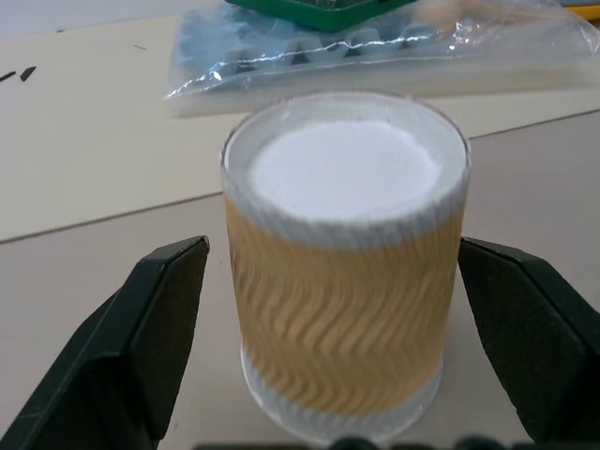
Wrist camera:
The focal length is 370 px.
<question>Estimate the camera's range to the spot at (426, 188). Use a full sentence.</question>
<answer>Relative to the camera, the spot at (426, 188) sits at a depth of 0.072 metres.</answer>
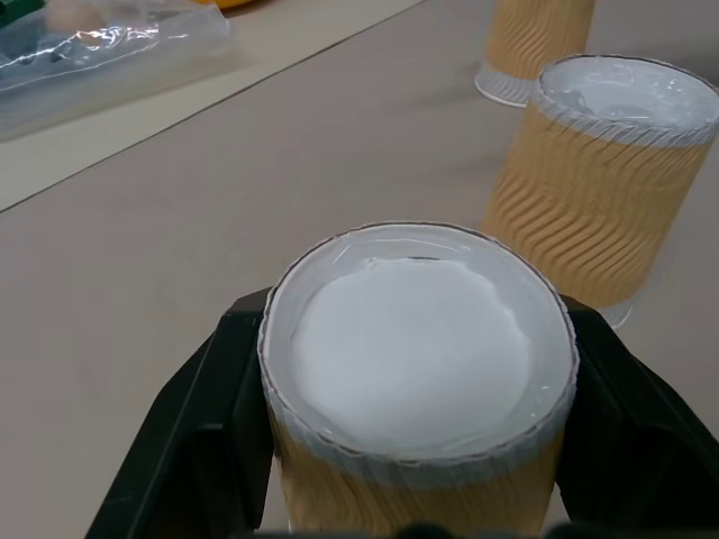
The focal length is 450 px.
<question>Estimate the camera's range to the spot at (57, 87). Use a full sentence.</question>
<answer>Relative to the camera, the spot at (57, 87) sits at a depth of 0.285 metres.</answer>
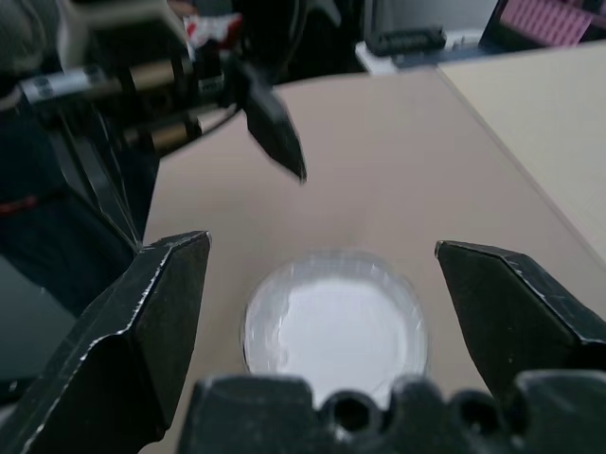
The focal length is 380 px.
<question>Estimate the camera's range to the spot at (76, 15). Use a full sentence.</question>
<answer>Relative to the camera, the spot at (76, 15) sits at a depth of 0.153 metres.</answer>
